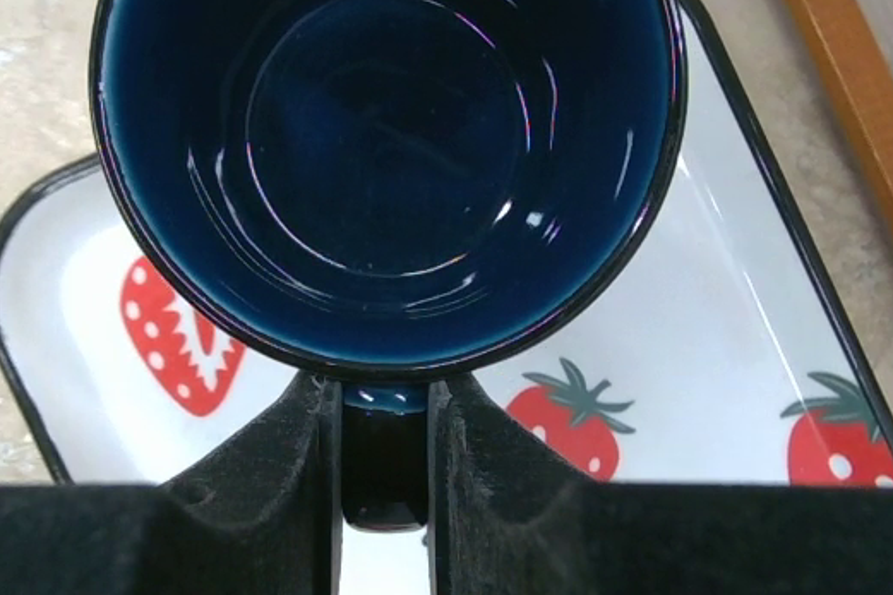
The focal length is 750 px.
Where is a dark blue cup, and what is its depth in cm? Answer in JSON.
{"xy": [388, 35], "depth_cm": 15.1}
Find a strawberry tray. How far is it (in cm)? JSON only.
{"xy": [710, 350], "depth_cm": 26.7}
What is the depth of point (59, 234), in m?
0.248
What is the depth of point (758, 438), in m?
0.268
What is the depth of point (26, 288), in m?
0.245
